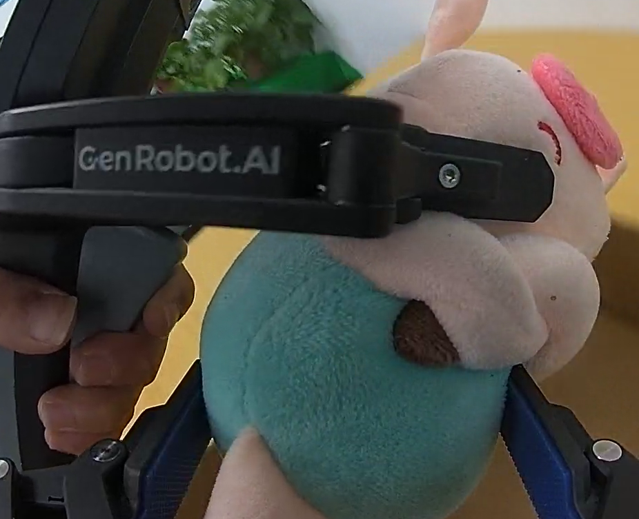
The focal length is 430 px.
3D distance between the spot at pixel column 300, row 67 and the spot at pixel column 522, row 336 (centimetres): 108.0
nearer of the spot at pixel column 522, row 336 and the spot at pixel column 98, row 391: spot at pixel column 522, row 336
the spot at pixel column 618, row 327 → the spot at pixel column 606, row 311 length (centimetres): 1.2
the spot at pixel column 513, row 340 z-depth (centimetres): 8.6
